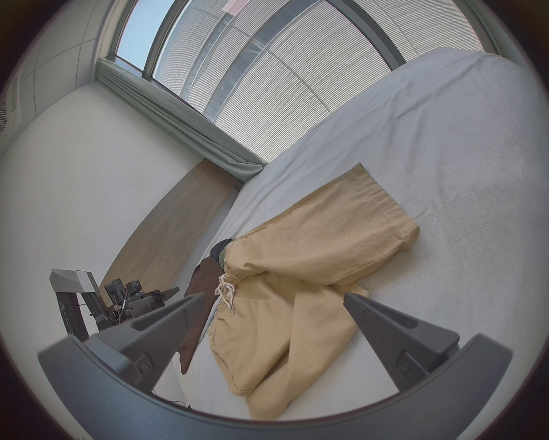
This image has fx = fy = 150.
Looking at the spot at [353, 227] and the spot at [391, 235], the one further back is the spot at [353, 227].
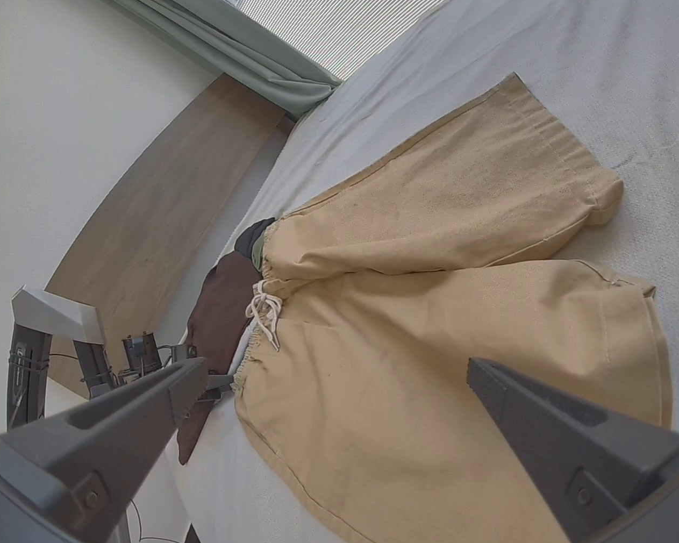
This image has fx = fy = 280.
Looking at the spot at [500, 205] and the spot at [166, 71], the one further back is the spot at [166, 71].
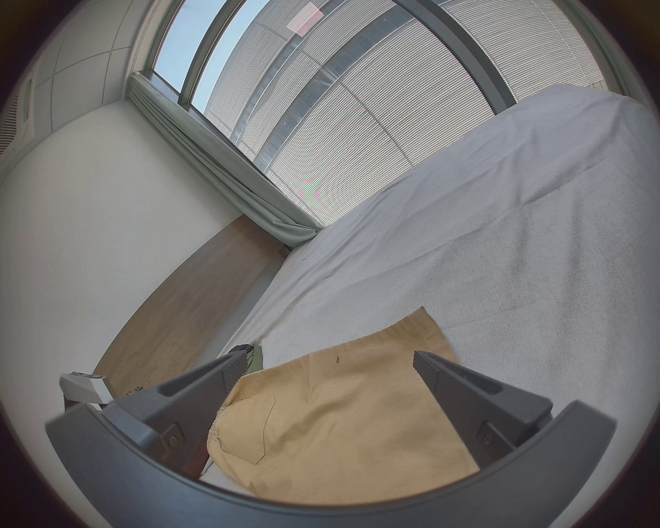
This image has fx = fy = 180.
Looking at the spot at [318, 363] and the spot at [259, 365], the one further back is the spot at [259, 365].
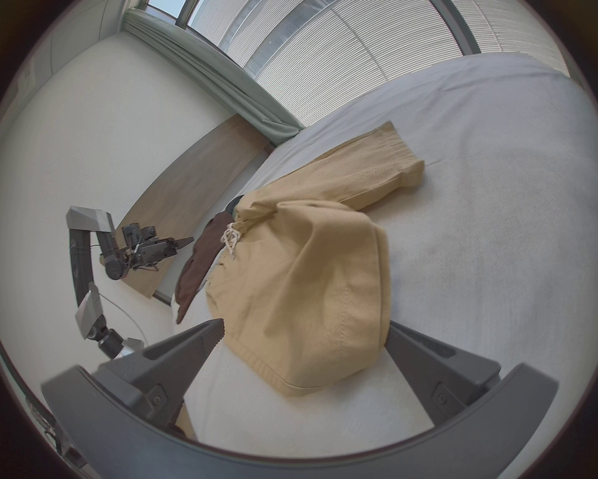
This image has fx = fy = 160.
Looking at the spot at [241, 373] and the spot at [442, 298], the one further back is the spot at [241, 373].
